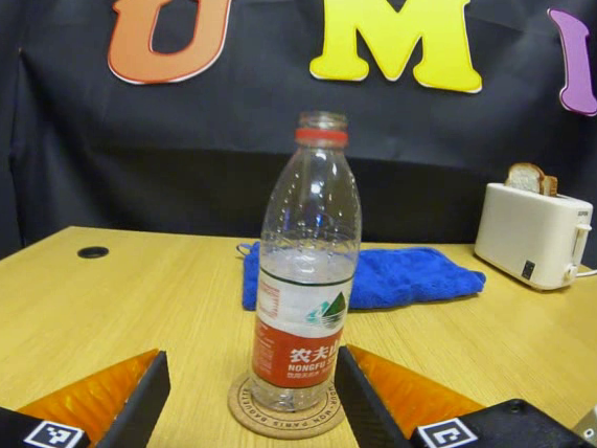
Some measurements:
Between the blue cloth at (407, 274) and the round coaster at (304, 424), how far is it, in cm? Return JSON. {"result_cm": 26.3}
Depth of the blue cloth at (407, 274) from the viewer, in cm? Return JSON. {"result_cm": 37.5}
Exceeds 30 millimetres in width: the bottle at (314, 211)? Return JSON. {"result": true}
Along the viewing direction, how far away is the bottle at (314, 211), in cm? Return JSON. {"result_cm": 16.1}
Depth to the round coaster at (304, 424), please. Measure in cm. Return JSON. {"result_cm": 17.4}
